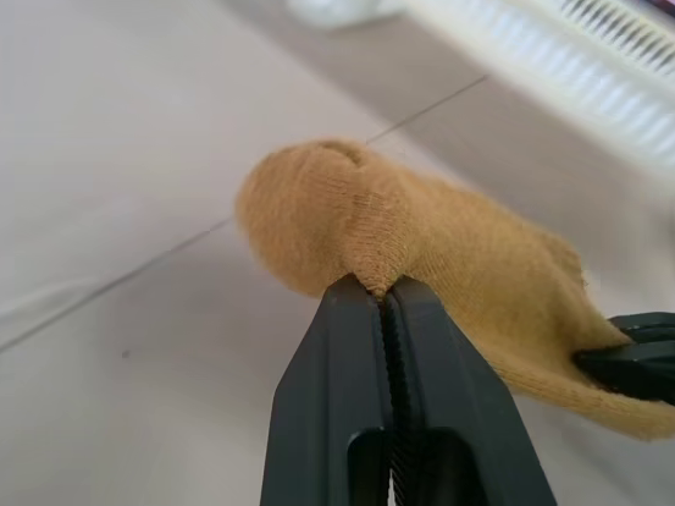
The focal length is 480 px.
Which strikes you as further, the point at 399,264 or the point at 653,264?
the point at 653,264

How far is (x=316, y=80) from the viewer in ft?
1.026

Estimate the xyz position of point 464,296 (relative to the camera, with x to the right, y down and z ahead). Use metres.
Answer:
(0.033, 0.011, 0.126)

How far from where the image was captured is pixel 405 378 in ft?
0.220

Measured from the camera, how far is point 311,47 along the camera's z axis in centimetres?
34.1

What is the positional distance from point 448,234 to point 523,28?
0.201 m

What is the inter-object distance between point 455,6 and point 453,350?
0.264 metres

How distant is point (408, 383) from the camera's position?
0.066 m

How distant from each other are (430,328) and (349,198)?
35 mm

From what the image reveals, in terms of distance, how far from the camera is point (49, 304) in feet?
0.481

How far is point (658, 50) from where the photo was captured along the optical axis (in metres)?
0.239

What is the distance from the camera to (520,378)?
0.125 meters

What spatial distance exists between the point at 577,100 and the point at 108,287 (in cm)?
26.0

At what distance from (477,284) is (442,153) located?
19.7 cm

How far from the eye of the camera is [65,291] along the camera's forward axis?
0.151 m

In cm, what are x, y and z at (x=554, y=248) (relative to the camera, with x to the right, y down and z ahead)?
(7.3, -0.1, 16.2)

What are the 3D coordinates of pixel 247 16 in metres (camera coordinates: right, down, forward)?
(-0.064, -0.168, 0.338)

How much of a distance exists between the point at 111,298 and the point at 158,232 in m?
0.034

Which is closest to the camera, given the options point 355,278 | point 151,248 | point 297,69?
point 355,278

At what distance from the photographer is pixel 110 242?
0.556ft

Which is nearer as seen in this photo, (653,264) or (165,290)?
(165,290)

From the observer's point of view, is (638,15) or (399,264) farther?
(638,15)

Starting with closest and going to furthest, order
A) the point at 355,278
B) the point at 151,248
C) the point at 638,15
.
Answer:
the point at 355,278
the point at 151,248
the point at 638,15
